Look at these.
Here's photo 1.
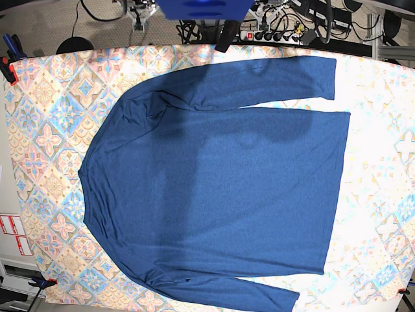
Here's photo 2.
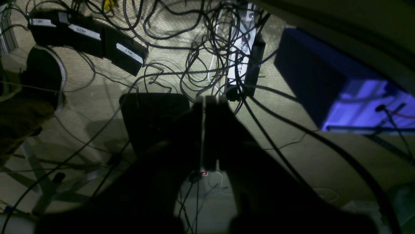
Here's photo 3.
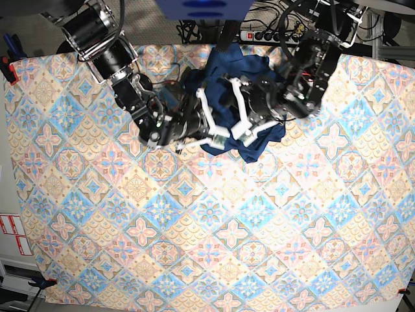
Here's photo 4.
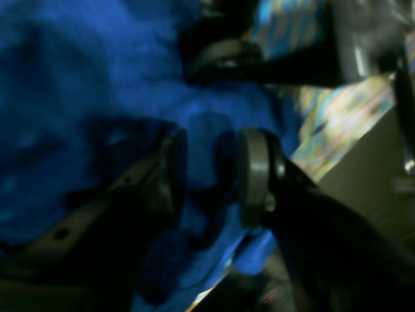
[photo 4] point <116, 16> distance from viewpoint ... 5.2 in.
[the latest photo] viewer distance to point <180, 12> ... 5.7 in.
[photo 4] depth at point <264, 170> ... 3.5 in.
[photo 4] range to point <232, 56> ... 5.4 in.
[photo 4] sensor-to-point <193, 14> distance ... 5.7 in.
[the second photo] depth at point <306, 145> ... 21.4 in.
